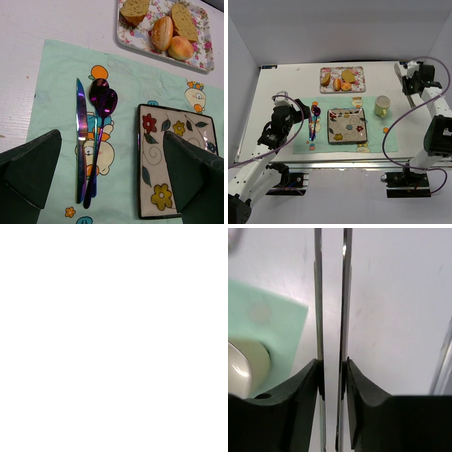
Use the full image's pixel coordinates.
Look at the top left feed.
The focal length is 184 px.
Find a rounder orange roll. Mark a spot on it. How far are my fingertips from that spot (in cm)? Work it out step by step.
Where the fingertips would meet: at (111, 134), depth ≈ 14.9 cm
Rounder orange roll: at (179, 47), depth ≈ 43.0 cm
Ahead = object depth − fingertip depth = 43.0 − 14.9 = 28.1 cm
Right of the fingertips ≈ 15.2 cm
Down from the fingertips ≈ -17.2 cm
Distance = √(ahead² + right² + down²) = √(28.1² + 15.2² + (-17.2)²) = 36.3 cm
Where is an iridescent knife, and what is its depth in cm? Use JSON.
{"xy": [81, 140], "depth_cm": 32.0}
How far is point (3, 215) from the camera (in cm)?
7.8
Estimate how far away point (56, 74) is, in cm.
33.2
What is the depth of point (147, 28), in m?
0.452
